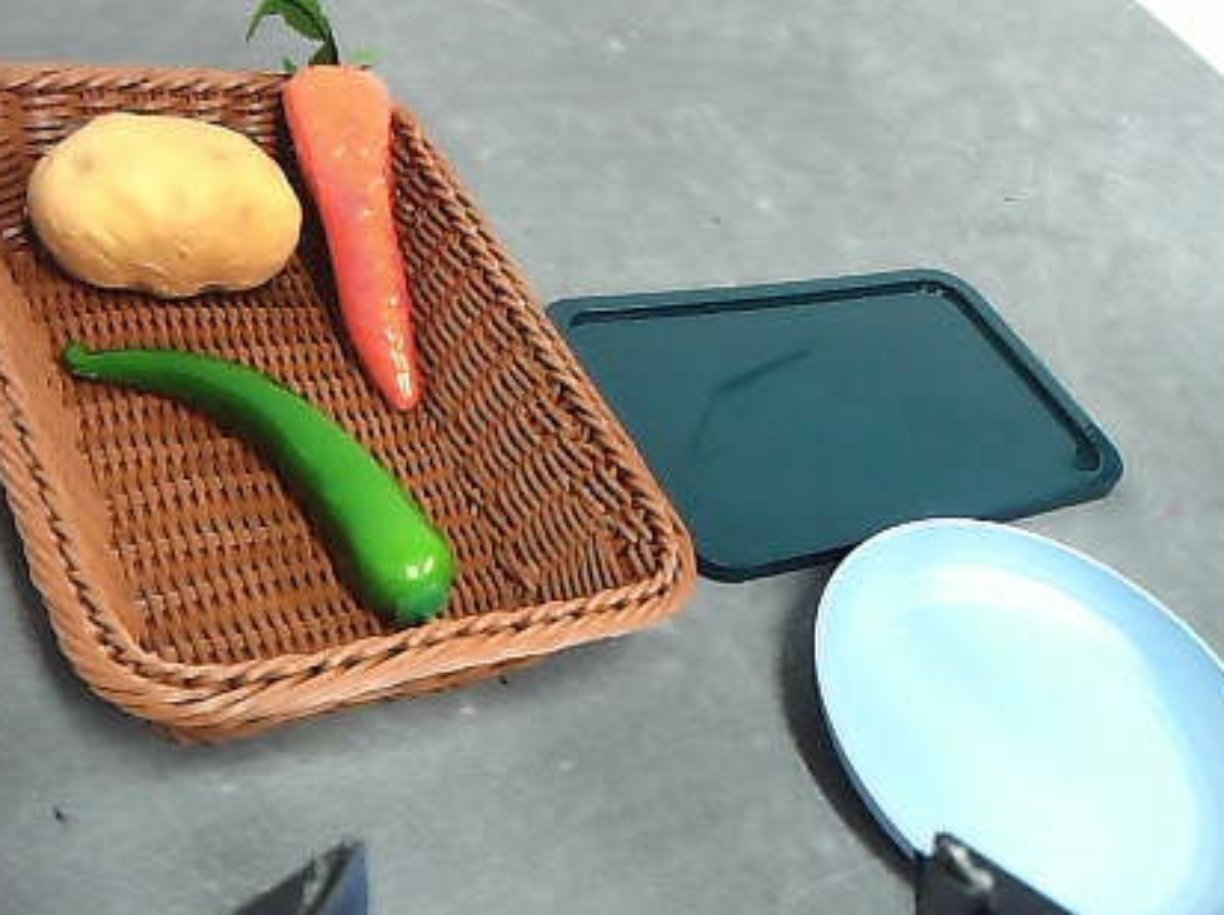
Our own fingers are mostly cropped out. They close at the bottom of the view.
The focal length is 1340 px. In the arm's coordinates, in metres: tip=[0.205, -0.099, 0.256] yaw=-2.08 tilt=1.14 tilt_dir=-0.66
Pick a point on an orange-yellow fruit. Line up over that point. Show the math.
Orange-yellow fruit: at (158, 199)
Where the gripper would land: below the picture
Error right in the picture: about -0.122 m
Error up in the picture: about 0.353 m
Picture right, in the arm's axes = (cos(yaw), sin(yaw)) = (cos(-2.08), sin(-2.08)) = (-0.487, -0.873)
Picture up, in the arm's axes = (-sin(yaw), cos(yaw)) = (0.873, -0.487)
Move = error right * picture right + error up * picture up = -0.122 * (-0.487, -0.873) + 0.353 * (0.873, -0.487) = (0.368, -0.065) m
Target = tip + move = (0.205, -0.099) + (0.368, -0.065) = (0.573, -0.164) m
Distance to move = sqrt(0.368^2 + (-0.065)^2) = 0.374 m
Lined up already (within 0.02 m)? 0.374 >= 0.02, so no
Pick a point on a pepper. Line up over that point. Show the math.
Pepper: at (288, 463)
Where the gripper would land: below the picture
Error right in the picture: about -0.061 m
Error up in the picture: about 0.273 m
Picture right, in the arm's axes = (cos(yaw), sin(yaw)) = (cos(-2.08), sin(-2.08)) = (-0.487, -0.873)
Picture up, in the arm's axes = (-sin(yaw), cos(yaw)) = (0.873, -0.487)
Move = error right * picture right + error up * picture up = -0.061 * (-0.487, -0.873) + 0.273 * (0.873, -0.487) = (0.268, -0.080) m
Target = tip + move = (0.205, -0.099) + (0.268, -0.080) = (0.473, -0.179) m
Distance to move = sqrt(0.268^2 + (-0.080)^2) = 0.280 m
Lined up already (within 0.02 m)? 0.280 >= 0.02, so no
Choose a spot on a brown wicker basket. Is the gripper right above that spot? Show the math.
Brown wicker basket: at (13, 475)
Where the gripper would land: below the picture
Error right in the picture: about -0.126 m
Error up in the picture: about 0.210 m
Picture right, in the arm's axes = (cos(yaw), sin(yaw)) = (cos(-2.08), sin(-2.08)) = (-0.487, -0.873)
Picture up, in the arm's axes = (-sin(yaw), cos(yaw)) = (0.873, -0.487)
Move = error right * picture right + error up * picture up = -0.126 * (-0.487, -0.873) + 0.210 * (0.873, -0.487) = (0.245, 0.008) m
Target = tip + move = (0.205, -0.099) + (0.245, 0.008) = (0.450, -0.091) m
Distance to move = sqrt(0.245^2 + 0.008^2) = 0.245 m
Lined up (within 0.02 m)? 0.245 >= 0.02, so no
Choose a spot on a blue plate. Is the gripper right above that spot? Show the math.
Blue plate: at (1056, 732)
Where the gripper would land: below the picture
Error right in the picture: about 0.246 m
Error up in the picture: about 0.259 m
Picture right, in the arm's axes = (cos(yaw), sin(yaw)) = (cos(-2.08), sin(-2.08)) = (-0.487, -0.873)
Picture up, in the arm's axes = (-sin(yaw), cos(yaw)) = (0.873, -0.487)
Move = error right * picture right + error up * picture up = 0.246 * (-0.487, -0.873) + 0.259 * (0.873, -0.487) = (0.106, -0.341) m
Target = tip + move = (0.205, -0.099) + (0.106, -0.341) = (0.311, -0.440) m
Distance to move = sqrt(0.106^2 + (-0.341)^2) = 0.357 m
Lined up (within 0.02 m)? 0.357 >= 0.02, so no
